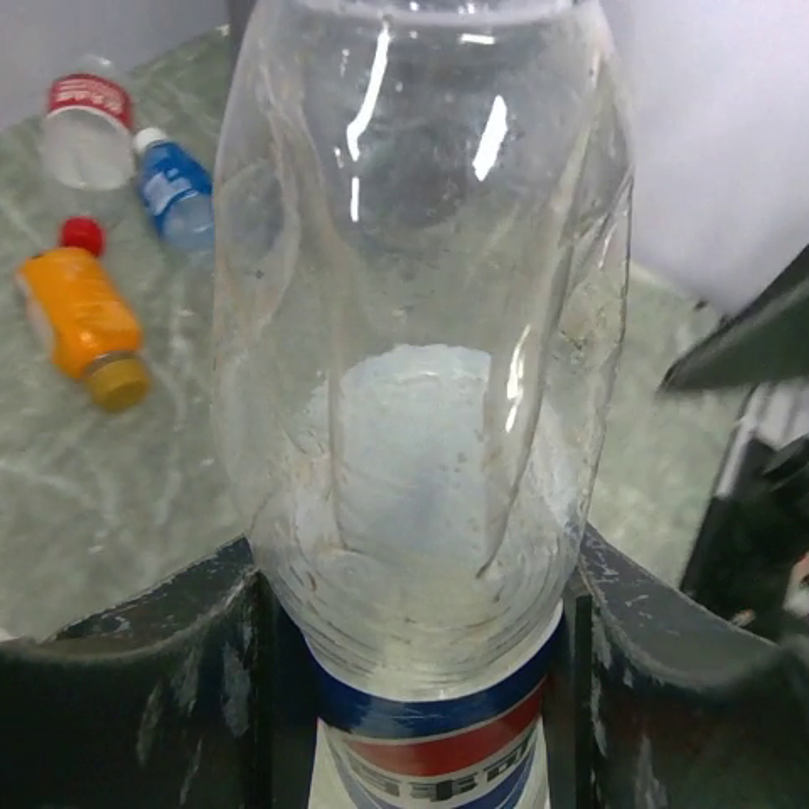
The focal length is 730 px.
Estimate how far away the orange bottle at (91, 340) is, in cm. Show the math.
True span ≈ 12.3 cm
Edge pixels: (54, 249), (120, 410)
Apparent span = √((120 - 54)² + (410 - 249)²) = 174 px
Distance = focal length · true span / apparent span = 730 · 12.3 / 174 = 51.6 cm
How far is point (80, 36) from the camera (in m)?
0.673
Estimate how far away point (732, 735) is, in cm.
4.7
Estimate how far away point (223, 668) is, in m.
0.076
